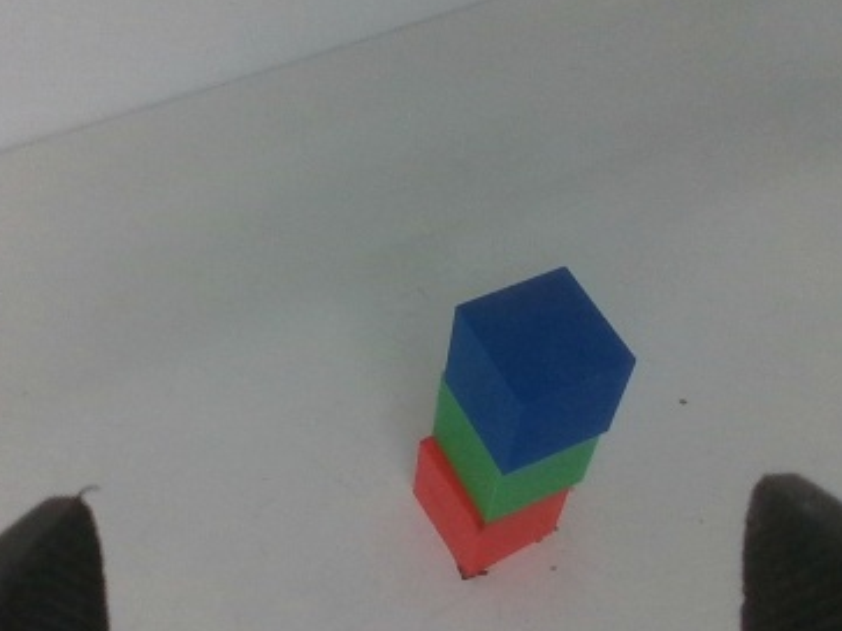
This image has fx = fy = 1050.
[request] Find the real distance, not the image one, between the small matte blue cube at (539,372) and the green cube at (502,490). In centimetres, please.
[reply] 6.9 centimetres
[request] Edge to edge, how wide is the small matte blue cube at (539,372) in centimetres?
[reply] 6.7 centimetres
